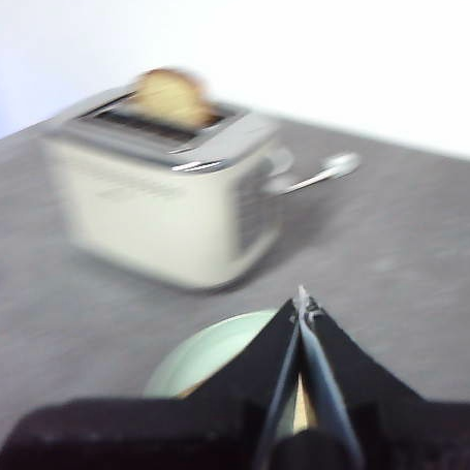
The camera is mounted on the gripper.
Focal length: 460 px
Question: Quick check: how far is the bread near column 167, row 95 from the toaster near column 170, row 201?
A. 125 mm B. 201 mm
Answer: A

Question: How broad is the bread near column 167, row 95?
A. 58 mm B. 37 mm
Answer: A

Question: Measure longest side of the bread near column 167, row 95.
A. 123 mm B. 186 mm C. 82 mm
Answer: C

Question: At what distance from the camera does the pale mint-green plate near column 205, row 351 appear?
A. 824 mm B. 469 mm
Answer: B

